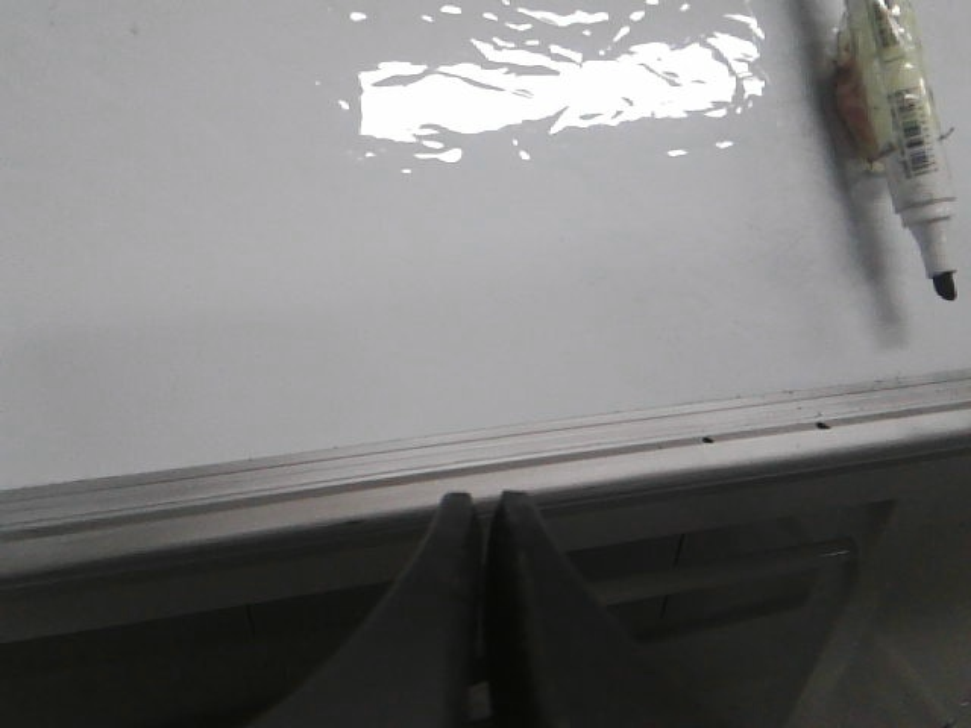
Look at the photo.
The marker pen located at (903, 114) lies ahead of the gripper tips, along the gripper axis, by thirteen centimetres.
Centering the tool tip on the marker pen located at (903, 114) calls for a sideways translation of twelve centimetres right.
